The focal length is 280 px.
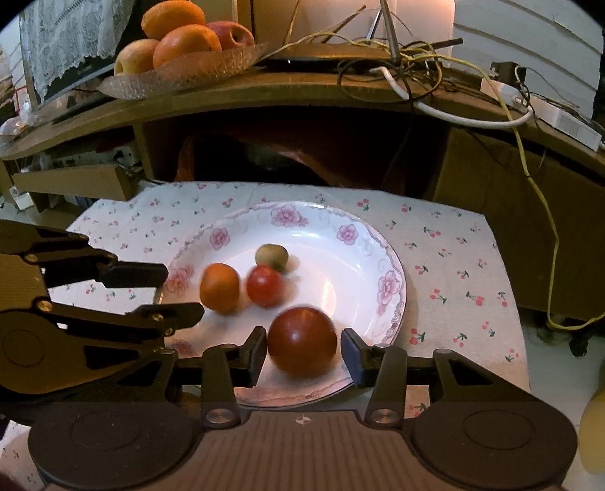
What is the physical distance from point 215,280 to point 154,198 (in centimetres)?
23.7

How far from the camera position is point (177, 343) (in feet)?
0.562

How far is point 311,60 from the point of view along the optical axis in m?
0.304

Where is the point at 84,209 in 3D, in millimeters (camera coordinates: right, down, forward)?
(-618, -161, 596)

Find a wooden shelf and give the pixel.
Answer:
[303,94]

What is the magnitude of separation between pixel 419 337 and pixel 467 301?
59mm

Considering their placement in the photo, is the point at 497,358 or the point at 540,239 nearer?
the point at 497,358

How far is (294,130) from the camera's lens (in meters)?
0.357

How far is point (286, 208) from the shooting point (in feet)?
0.831

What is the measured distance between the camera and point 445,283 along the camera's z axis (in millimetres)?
220

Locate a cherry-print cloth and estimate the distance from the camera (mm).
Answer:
(454,257), 240 mm

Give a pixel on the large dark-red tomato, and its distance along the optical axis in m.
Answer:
[303,342], 0.129 m

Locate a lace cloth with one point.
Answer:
[64,42]

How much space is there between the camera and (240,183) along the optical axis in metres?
0.346

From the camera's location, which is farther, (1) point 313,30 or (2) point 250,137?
(1) point 313,30

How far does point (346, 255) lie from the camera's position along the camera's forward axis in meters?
0.233

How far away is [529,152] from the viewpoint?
0.702 feet

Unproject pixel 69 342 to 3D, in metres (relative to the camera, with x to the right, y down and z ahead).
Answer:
(-0.090, 0.029, 0.076)

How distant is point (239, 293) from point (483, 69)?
1.920 feet

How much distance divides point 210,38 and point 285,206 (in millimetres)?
222

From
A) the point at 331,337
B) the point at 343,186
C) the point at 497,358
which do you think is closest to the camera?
the point at 331,337
